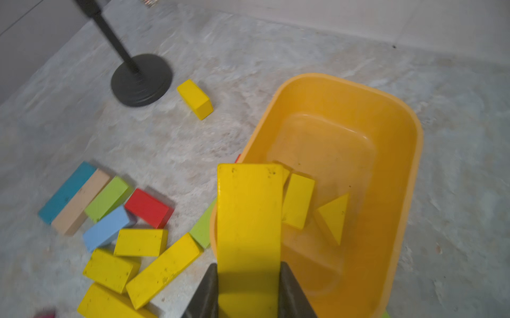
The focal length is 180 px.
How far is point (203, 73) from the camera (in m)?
0.35
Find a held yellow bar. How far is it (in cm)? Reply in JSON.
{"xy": [247, 214], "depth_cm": 8.2}
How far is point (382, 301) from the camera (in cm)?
14.2
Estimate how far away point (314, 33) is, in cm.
35.2
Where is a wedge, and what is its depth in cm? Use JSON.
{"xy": [334, 216], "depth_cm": 20.0}
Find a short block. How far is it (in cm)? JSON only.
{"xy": [298, 200], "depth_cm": 22.2}
